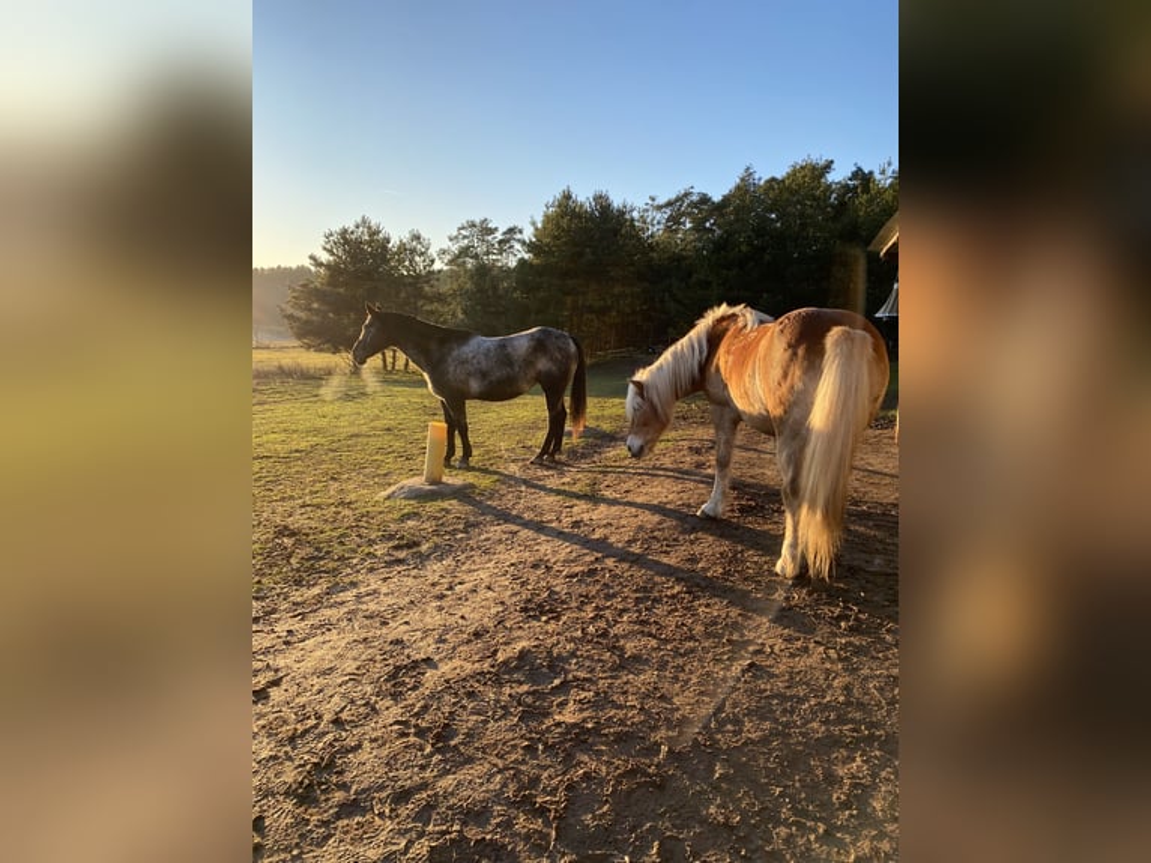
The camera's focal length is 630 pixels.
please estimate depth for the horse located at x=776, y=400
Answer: 126.0 inches.
